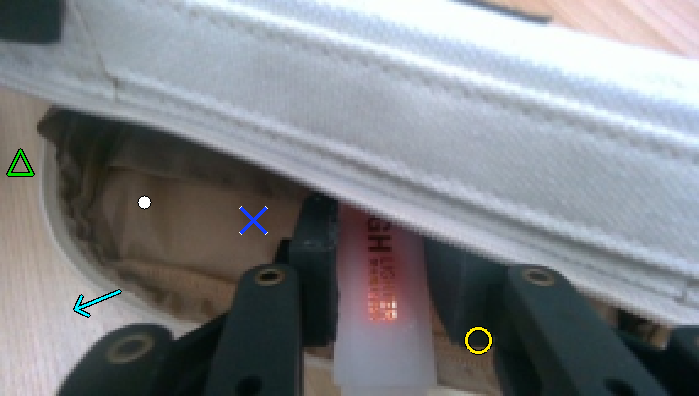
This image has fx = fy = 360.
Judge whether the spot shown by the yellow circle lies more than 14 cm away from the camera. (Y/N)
N

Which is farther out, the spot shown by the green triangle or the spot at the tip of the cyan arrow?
the spot shown by the green triangle

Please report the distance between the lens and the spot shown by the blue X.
around 13.0 cm

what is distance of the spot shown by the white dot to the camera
around 12.9 cm

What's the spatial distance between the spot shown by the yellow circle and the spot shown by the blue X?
around 8.6 cm

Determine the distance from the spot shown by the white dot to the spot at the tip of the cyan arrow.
around 4.5 cm

